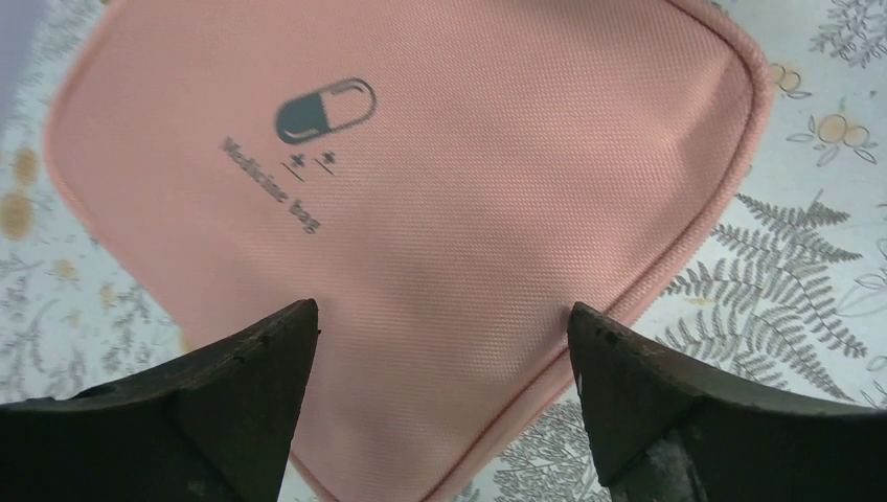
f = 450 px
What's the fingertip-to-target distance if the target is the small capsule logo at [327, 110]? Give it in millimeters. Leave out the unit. 87
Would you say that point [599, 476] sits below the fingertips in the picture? yes
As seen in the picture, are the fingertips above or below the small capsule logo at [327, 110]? below
